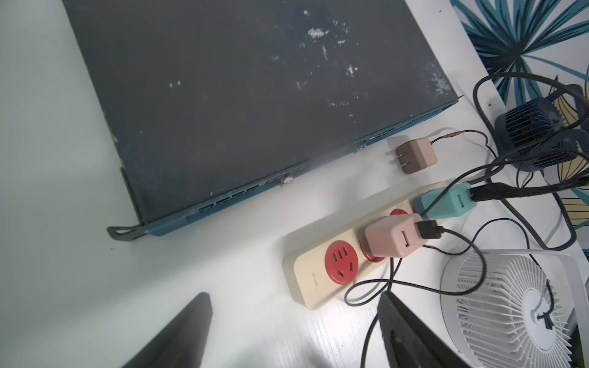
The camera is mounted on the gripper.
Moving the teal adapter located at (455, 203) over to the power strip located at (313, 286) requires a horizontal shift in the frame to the left.
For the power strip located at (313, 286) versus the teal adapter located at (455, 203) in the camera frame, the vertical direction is down.
